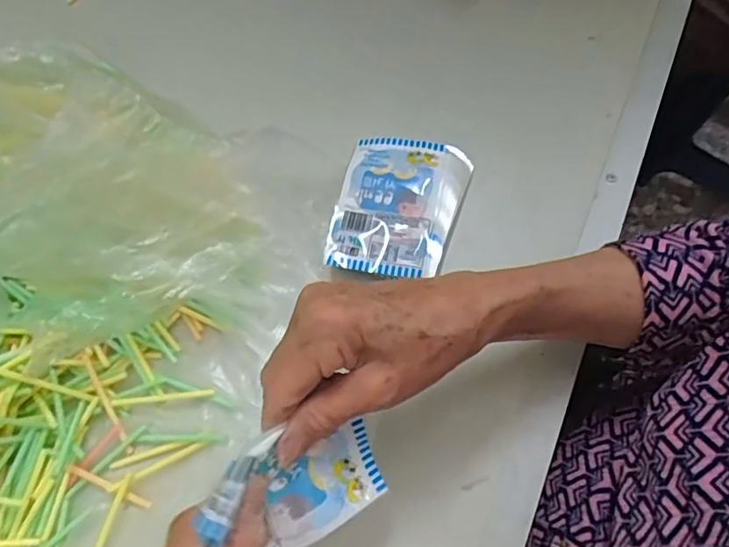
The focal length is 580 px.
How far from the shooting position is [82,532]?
13.51 inches

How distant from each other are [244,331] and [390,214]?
12.4 centimetres

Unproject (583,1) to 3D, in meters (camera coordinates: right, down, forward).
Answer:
(0.205, -0.253, 0.527)

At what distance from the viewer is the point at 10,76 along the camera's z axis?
1.288ft

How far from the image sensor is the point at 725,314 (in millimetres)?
318

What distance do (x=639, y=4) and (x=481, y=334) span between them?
432 mm

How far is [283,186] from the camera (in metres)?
0.403

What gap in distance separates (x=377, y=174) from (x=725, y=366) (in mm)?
240

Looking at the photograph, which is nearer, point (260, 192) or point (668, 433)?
point (668, 433)

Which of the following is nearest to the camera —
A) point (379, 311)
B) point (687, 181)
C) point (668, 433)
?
point (379, 311)

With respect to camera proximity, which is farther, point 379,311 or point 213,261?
point 213,261

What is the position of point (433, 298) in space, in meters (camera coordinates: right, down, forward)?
(0.032, 0.012, 0.263)

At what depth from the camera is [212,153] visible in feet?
1.095

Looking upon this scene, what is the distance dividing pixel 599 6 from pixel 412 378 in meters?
0.443

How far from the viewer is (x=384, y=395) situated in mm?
256

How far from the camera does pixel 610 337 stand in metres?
0.318

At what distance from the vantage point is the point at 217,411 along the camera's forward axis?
365 millimetres

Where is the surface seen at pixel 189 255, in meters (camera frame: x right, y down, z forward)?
(-0.105, -0.011, 0.352)

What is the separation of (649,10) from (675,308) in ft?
1.175

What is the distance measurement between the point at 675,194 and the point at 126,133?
1.096 meters

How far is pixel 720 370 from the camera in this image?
28.4cm

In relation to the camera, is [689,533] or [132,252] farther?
[132,252]

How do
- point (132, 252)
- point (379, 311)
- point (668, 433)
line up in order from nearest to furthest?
point (379, 311) < point (668, 433) < point (132, 252)
